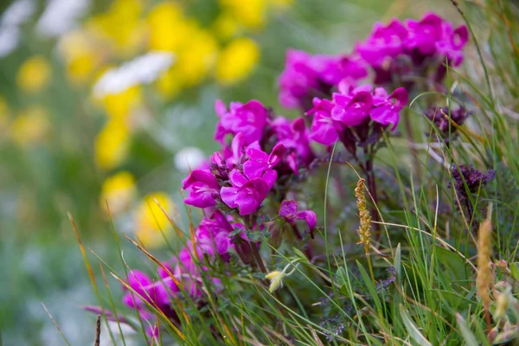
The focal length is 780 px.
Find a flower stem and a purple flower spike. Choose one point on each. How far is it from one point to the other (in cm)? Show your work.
Flower stem: at (372, 191), depth ~ 31.7 cm
Purple flower spike: at (315, 76), depth ~ 36.3 cm
Difference in the image plane ~ 5.6 cm
Depth difference = 36.3 - 31.7 = 4.6 cm
Distance = sqrt(difference in the image plane**2 + depth difference**2) = sqrt(5.6**2 + 4.6**2) = 7.2 cm
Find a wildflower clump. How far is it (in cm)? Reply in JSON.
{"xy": [291, 158], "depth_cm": 30.3}
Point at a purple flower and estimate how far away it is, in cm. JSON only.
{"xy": [355, 112], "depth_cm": 29.1}
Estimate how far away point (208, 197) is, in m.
0.285
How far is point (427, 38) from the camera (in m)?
0.330
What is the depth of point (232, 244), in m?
0.302
